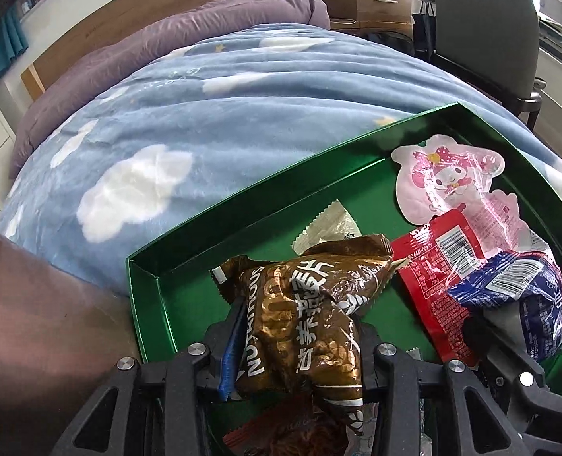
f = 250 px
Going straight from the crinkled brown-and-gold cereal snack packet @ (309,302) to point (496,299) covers 0.09 meters.
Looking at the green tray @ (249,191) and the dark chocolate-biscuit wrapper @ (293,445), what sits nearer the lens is the dark chocolate-biscuit wrapper.
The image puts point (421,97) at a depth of 0.21 meters.
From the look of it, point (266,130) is 0.21 meters from the camera.
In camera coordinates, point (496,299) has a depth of 0.08 meters.
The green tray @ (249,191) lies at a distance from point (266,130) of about 0.10 meters.
